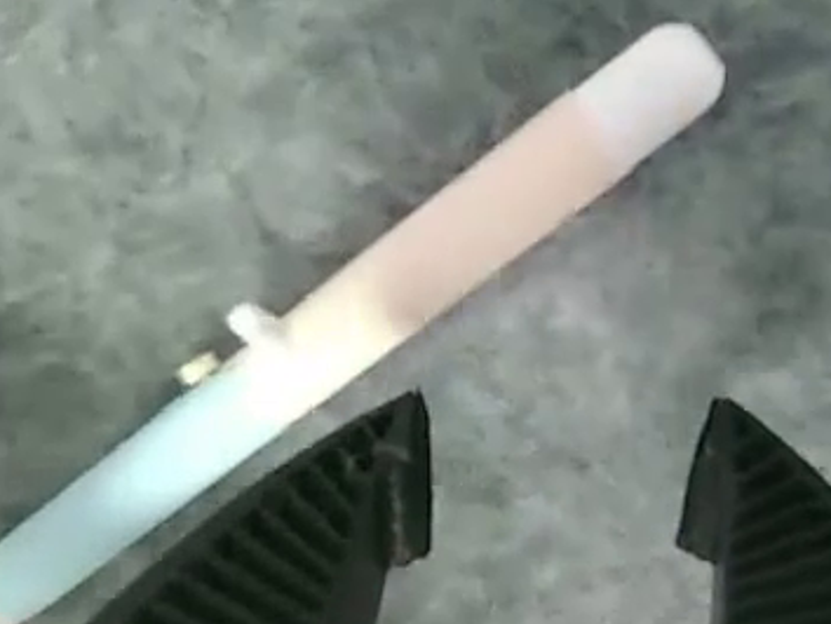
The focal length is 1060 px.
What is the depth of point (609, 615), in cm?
14.4
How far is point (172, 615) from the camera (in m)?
0.092
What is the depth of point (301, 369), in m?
0.137
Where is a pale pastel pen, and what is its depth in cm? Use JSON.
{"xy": [585, 141], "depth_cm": 12.3}
